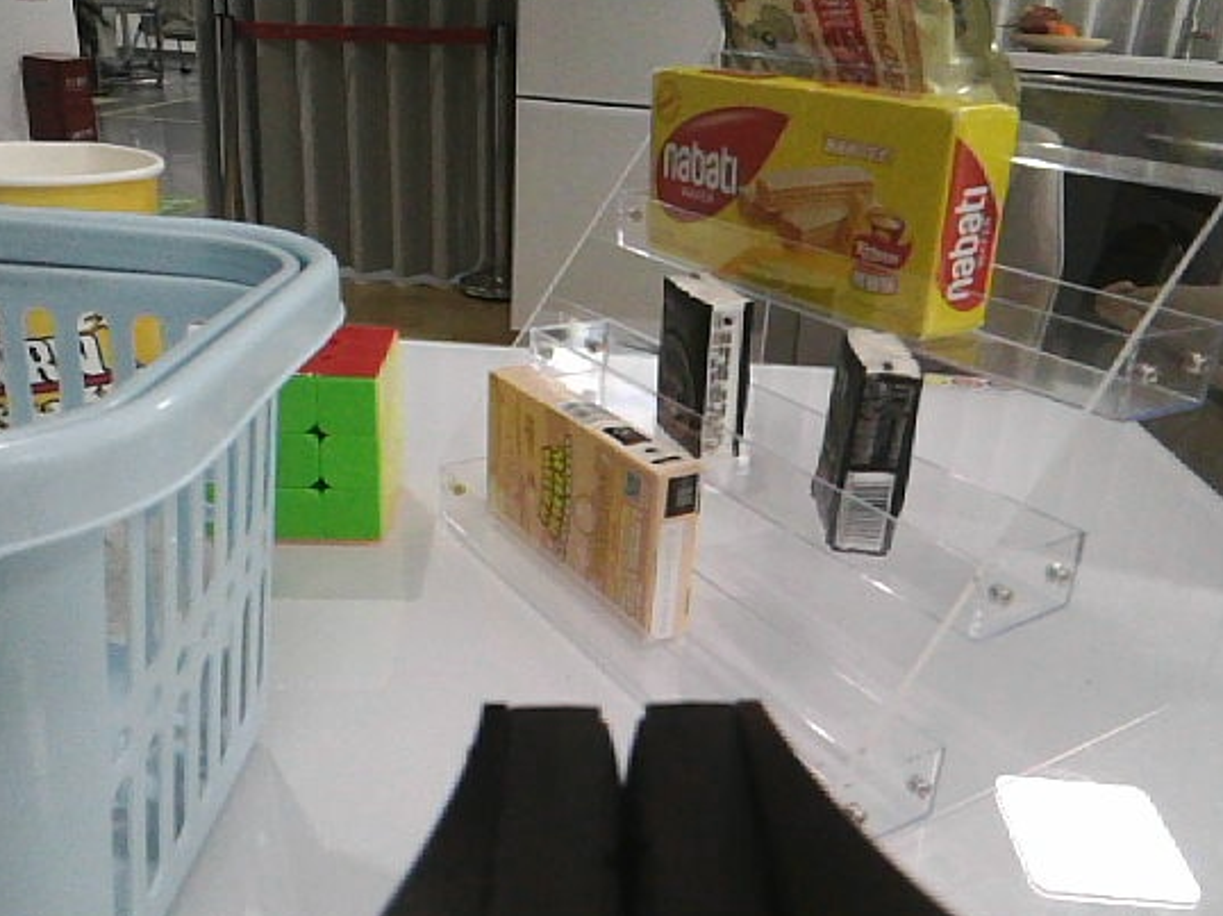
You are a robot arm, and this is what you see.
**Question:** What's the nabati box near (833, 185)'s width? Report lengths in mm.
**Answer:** Roughly 93 millimetres

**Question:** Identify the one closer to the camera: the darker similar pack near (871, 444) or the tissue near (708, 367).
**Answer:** The darker similar pack

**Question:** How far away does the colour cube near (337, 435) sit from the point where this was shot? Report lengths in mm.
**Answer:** Roughly 551 millimetres

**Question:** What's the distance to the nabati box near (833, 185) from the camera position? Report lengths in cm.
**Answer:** Roughly 47 centimetres

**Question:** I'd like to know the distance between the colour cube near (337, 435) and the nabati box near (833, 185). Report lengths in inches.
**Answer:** Roughly 10 inches

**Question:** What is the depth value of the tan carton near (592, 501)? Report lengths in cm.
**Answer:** Roughly 51 centimetres

